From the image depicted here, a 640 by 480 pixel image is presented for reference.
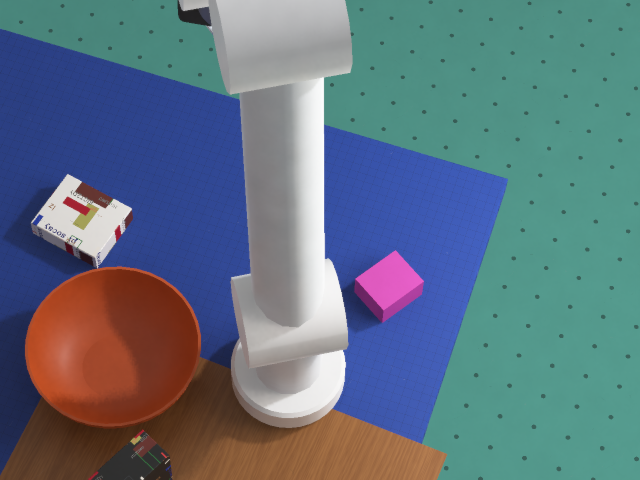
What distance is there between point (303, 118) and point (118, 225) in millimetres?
548

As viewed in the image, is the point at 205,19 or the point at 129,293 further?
the point at 129,293

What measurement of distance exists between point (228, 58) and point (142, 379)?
62.0 centimetres

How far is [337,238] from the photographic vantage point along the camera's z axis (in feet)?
6.966

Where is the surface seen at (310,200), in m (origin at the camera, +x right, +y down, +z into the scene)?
(-0.008, -0.035, 1.698)

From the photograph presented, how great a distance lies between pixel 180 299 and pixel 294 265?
11.14 inches

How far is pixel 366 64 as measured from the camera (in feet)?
10.827

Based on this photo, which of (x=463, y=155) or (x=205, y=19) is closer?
(x=205, y=19)

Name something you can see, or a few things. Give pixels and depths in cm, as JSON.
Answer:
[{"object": "bowl", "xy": [113, 347], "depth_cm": 205.0}]

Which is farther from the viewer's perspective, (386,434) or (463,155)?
(463,155)

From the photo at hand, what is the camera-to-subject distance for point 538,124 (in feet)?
10.665

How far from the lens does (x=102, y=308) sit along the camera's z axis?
6.750ft

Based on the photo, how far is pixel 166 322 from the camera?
204.7 cm

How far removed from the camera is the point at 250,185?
1692 mm

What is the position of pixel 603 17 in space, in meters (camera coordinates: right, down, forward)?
(0.500, -0.393, 3.357)

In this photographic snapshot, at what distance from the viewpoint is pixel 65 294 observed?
6.668ft

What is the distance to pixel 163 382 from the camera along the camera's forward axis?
202.7 centimetres

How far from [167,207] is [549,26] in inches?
54.35
